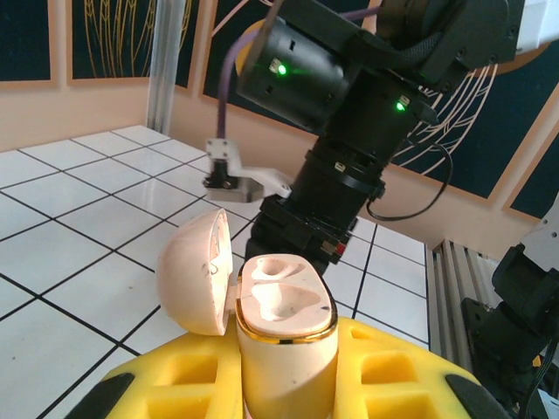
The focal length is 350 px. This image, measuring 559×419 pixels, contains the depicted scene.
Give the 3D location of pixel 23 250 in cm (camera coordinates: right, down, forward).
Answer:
(-28.7, 4.5, 38.5)

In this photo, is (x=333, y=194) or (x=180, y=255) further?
(x=333, y=194)

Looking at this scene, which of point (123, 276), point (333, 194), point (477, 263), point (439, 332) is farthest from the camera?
point (477, 263)

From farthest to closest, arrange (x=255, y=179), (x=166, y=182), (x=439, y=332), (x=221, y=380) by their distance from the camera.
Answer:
(x=166, y=182)
(x=439, y=332)
(x=255, y=179)
(x=221, y=380)

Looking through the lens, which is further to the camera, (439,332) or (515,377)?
(439,332)

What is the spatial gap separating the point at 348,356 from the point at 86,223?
1.548 ft

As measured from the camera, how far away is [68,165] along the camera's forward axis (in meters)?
0.573

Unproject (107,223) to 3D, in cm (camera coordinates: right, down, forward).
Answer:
(-23.2, 1.7, 46.9)

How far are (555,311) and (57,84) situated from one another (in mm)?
787

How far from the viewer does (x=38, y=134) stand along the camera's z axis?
60.0cm

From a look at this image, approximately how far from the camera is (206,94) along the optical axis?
0.811m

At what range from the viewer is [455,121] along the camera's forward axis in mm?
652

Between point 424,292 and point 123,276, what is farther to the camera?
point 424,292

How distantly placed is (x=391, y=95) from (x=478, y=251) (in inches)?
24.60

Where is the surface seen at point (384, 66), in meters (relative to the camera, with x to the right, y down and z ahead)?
(0.065, -0.088, 0.209)

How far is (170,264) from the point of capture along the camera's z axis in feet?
0.224

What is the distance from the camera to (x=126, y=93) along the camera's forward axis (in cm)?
75.6

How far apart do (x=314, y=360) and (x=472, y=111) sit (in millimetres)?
705

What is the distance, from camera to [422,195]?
0.719 metres

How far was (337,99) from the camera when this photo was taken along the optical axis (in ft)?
0.708

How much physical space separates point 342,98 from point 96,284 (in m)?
0.322

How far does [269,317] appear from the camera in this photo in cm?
7.4

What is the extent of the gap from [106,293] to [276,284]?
1.131 feet
